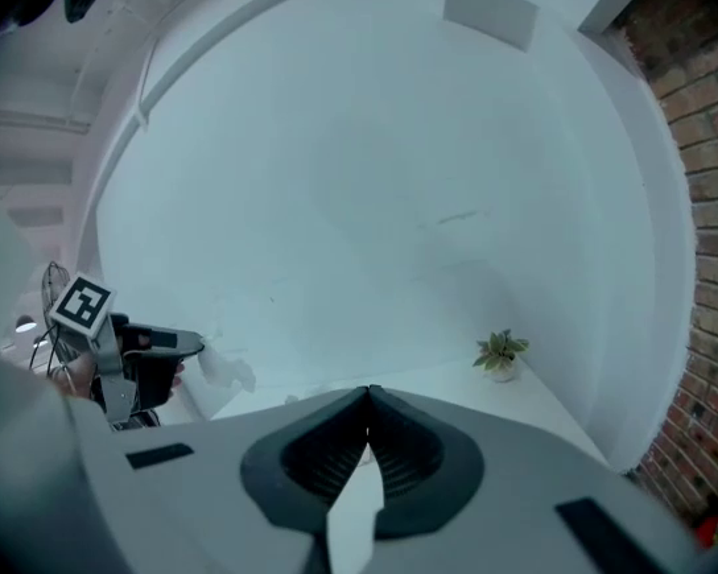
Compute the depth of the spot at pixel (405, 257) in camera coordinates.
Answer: About 38.7 cm.
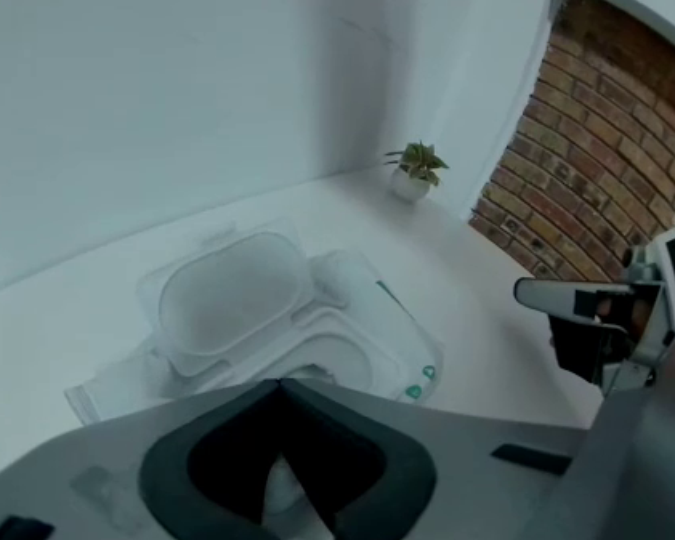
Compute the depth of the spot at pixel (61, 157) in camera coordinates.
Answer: About 8.2 cm.
